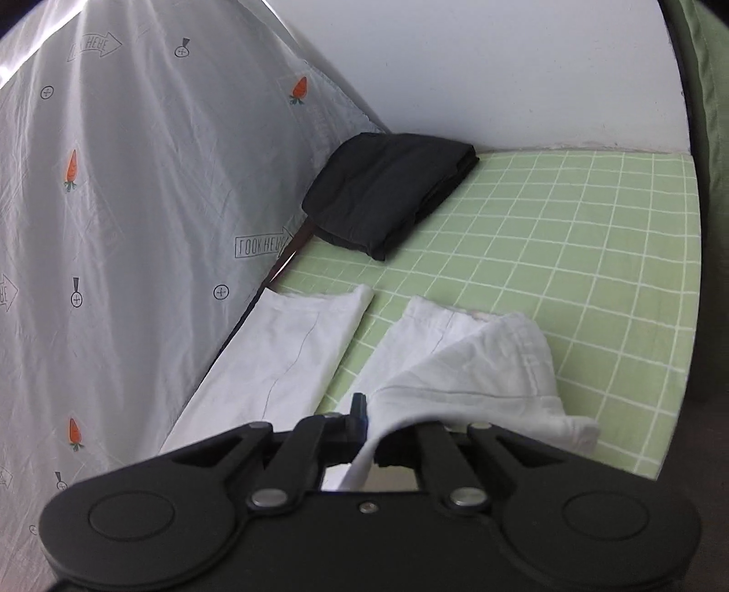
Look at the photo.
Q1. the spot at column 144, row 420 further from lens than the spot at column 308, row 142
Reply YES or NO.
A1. NO

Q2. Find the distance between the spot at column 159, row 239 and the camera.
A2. I'd say 50.3 centimeters.

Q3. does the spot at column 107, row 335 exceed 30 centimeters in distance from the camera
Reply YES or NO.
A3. YES

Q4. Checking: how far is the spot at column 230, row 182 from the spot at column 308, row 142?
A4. Best guess: 19.8 centimeters.

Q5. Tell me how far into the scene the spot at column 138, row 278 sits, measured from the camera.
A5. The camera is 49.6 centimeters from the spot at column 138, row 278.

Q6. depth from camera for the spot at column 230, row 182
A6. The spot at column 230, row 182 sits about 53.4 centimeters away.

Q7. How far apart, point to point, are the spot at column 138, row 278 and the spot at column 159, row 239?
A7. It comes to 8.0 centimeters.

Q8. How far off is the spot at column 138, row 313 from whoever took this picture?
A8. Approximately 50.9 centimeters.

